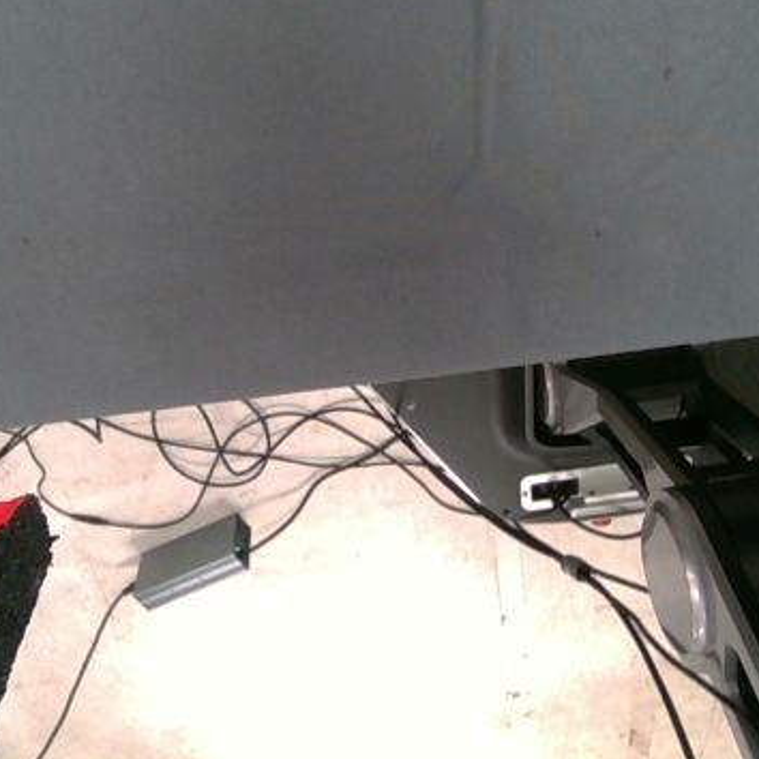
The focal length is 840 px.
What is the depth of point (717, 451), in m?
0.77
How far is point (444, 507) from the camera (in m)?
1.45
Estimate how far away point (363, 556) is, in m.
1.50
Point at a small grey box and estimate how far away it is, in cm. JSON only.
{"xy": [215, 549], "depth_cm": 138.5}
